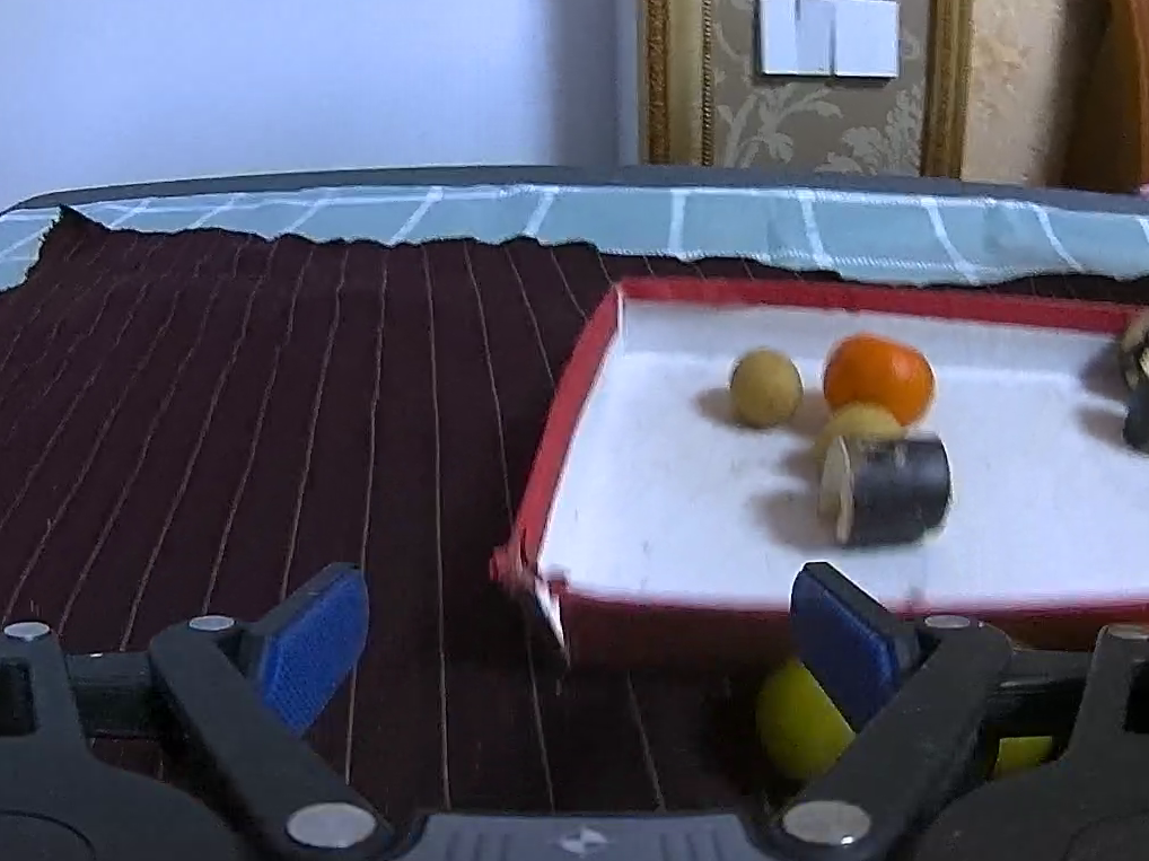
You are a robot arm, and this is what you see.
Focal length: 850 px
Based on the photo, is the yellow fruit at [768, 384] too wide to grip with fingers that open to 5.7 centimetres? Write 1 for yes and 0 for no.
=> 0
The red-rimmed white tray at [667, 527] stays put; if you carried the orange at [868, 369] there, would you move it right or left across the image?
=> left
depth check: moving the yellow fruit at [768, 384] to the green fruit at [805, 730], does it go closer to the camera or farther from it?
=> closer
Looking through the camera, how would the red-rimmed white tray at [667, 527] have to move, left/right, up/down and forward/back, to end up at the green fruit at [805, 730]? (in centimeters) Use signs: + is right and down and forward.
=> +2.2, +3.0, -9.7
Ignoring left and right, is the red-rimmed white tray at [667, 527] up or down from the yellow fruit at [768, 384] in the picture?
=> down
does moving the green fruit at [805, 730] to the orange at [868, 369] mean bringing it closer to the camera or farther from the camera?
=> farther
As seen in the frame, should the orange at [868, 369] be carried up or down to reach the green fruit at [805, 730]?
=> down
